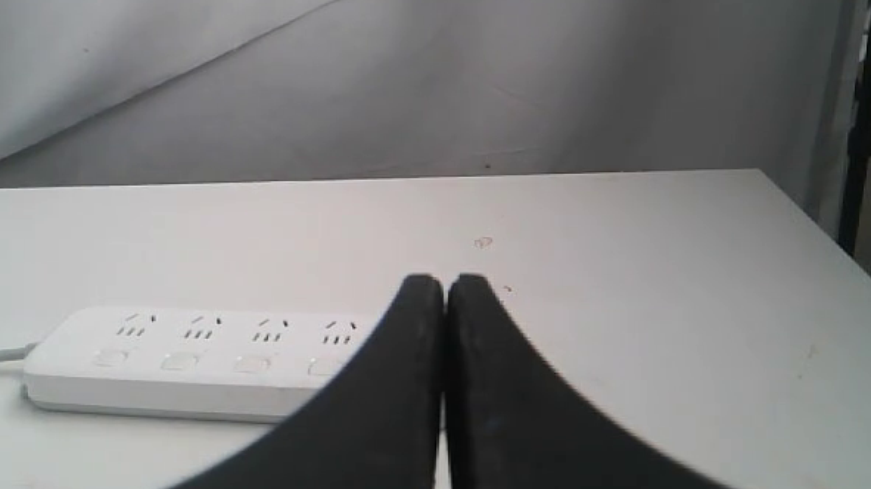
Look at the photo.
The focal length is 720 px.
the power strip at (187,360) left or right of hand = left
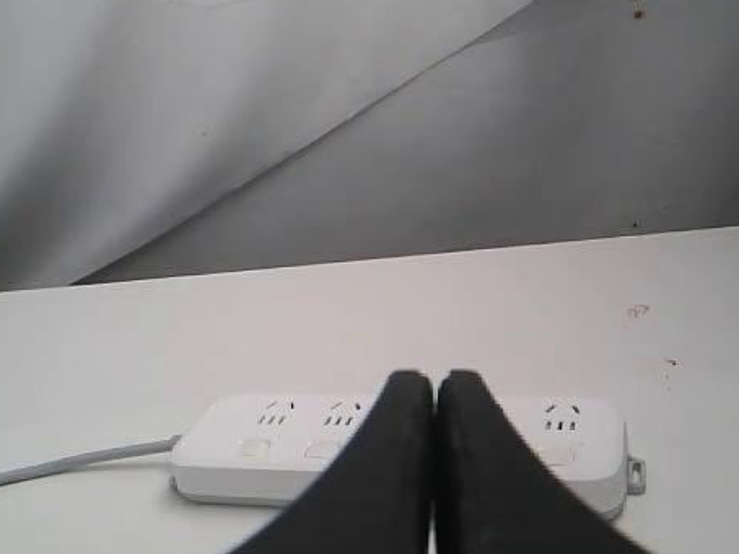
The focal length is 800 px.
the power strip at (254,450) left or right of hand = left
